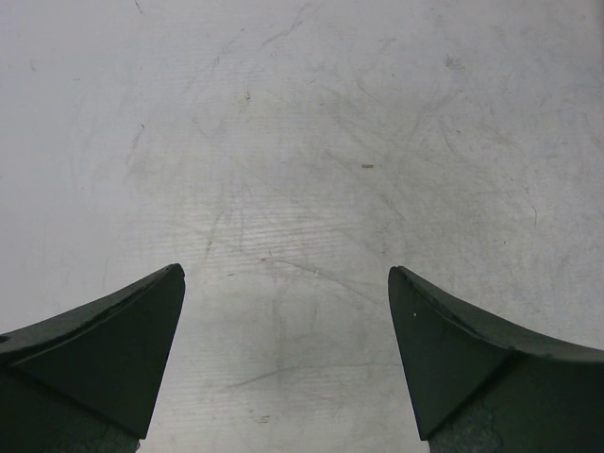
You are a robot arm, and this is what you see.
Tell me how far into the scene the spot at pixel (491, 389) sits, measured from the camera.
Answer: 70 mm
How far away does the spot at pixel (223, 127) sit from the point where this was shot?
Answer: 327 mm
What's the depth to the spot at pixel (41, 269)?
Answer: 306 mm
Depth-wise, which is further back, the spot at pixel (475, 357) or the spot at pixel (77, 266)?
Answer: The spot at pixel (77, 266)
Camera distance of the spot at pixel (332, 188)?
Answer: 325 mm
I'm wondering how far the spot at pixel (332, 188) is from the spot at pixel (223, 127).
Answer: 110 mm
